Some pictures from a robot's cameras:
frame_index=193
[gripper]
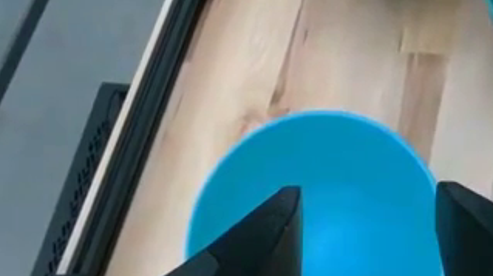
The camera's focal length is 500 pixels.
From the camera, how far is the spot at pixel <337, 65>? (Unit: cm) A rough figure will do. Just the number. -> 39
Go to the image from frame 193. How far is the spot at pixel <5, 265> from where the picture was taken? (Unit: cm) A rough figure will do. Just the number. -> 160
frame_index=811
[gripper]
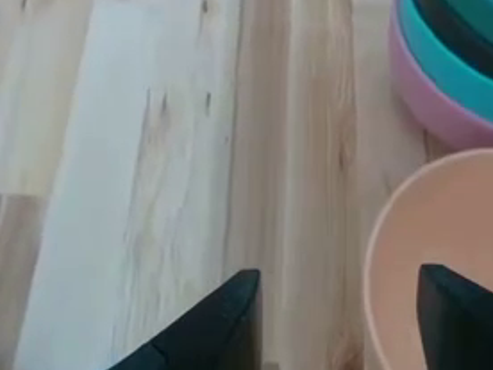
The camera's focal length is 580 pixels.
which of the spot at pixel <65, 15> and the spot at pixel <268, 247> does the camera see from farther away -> spot at pixel <65, 15>
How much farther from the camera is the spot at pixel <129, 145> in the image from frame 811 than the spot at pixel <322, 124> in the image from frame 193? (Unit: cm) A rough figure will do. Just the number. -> 5
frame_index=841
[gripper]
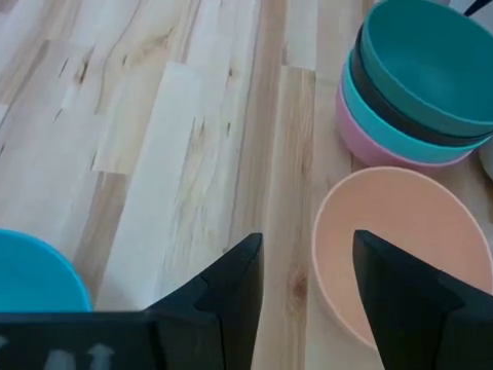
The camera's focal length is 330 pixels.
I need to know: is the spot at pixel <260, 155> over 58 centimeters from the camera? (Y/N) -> N
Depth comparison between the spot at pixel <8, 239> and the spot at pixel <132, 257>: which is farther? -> spot at pixel <132, 257>
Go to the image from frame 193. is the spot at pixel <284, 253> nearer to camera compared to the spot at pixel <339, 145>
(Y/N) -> Y
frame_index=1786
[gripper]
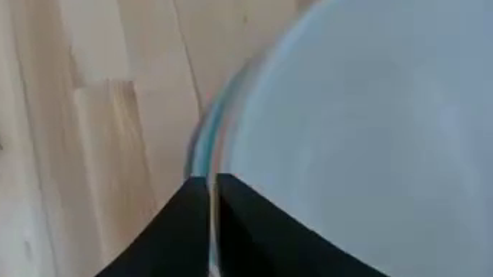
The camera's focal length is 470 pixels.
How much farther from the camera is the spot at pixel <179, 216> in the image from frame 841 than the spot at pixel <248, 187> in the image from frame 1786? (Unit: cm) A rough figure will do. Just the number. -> 21
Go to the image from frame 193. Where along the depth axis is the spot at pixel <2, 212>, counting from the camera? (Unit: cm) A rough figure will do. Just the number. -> 168
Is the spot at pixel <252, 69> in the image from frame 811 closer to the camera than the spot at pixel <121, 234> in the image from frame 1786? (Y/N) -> N
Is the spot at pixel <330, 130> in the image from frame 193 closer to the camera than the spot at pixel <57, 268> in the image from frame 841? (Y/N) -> N
